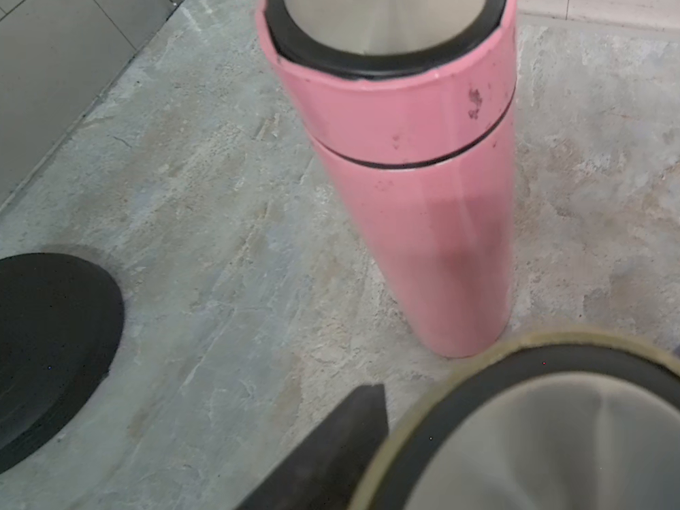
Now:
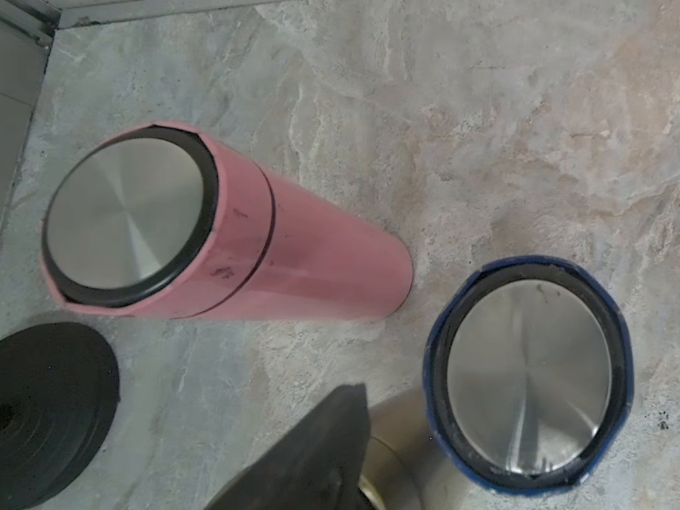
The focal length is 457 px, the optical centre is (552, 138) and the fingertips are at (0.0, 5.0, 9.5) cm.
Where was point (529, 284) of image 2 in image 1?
out of view
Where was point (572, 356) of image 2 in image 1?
out of view
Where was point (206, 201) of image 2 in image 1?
[488, 4]
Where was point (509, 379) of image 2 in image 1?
out of view
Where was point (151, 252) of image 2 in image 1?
[409, 31]
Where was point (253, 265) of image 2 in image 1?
[489, 126]
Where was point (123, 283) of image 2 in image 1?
[369, 48]
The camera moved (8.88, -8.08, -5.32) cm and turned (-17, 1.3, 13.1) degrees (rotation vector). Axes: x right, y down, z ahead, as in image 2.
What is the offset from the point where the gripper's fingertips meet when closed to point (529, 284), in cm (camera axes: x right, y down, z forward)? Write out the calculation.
Same point in image 1: out of view, so can't triangulate
Depth by eye ~ 14.3 cm
Right of the camera ~ -0.7 cm
Down from the camera ~ 4.3 cm
Offset = (right, down, depth) - fingertips = (-0.7, 4.3, 14.3) - (0.0, 5.0, 9.5) = (-0.7, -0.7, 4.8) cm
If I closed now, would that point be between the fingertips? no
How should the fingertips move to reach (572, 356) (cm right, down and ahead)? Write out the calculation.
Same point in image 1: out of view, so can't triangulate
Depth by eye ~ 13.5 cm
Right of the camera ~ 0.6 cm
Down from the camera ~ 6.0 cm
Offset = (right, down, depth) - fingertips = (0.6, 6.0, 13.5) - (0.0, 5.0, 9.5) = (0.6, 1.0, 4.0) cm
If I closed now, would that point be between the fingertips? no
